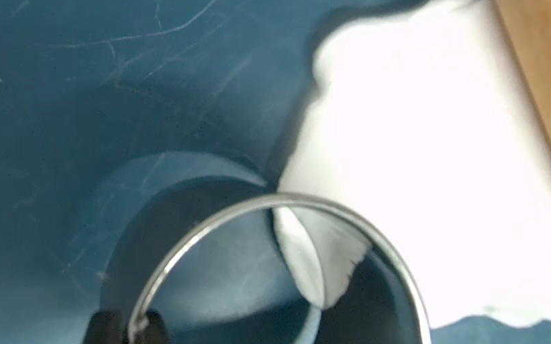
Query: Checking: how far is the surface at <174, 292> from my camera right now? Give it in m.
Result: 0.142
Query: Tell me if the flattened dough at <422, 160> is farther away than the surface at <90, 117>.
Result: yes
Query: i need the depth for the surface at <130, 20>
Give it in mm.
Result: 127
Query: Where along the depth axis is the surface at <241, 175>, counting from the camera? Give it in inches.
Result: 5.7
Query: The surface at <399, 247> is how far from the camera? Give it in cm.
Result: 16.0
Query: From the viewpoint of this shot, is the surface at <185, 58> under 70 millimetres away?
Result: no
